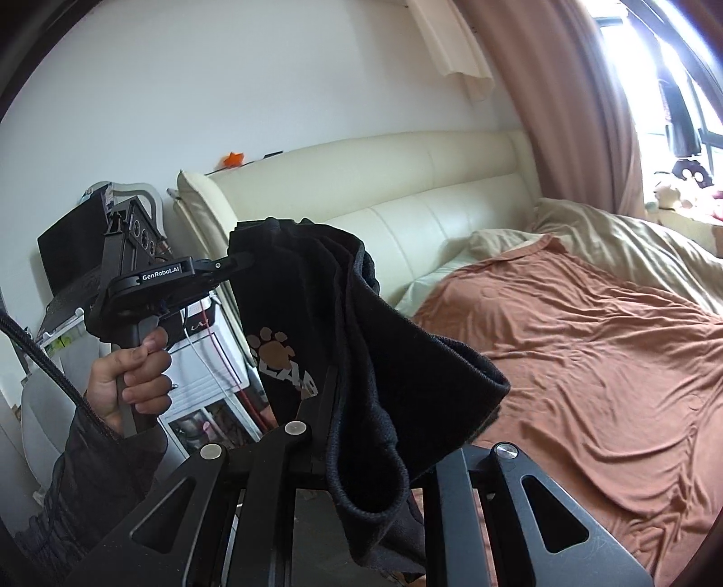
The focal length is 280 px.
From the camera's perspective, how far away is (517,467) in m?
0.06

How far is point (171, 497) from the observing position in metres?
0.05

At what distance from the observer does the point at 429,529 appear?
5.2 centimetres

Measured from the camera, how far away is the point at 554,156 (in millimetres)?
1120

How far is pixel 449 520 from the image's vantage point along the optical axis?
1.87 inches

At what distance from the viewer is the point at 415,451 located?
0.08 meters

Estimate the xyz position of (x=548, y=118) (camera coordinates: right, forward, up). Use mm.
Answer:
(995, 1035, 976)

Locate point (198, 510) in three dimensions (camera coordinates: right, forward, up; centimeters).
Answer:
(-3.7, 4.5, -4.8)

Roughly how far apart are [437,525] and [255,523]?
4.0 centimetres

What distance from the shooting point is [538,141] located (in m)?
1.16

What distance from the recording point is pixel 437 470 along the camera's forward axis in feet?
0.21

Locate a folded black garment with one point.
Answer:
[344, 325]

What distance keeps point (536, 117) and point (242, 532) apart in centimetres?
178.3

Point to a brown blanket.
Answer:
(588, 361)
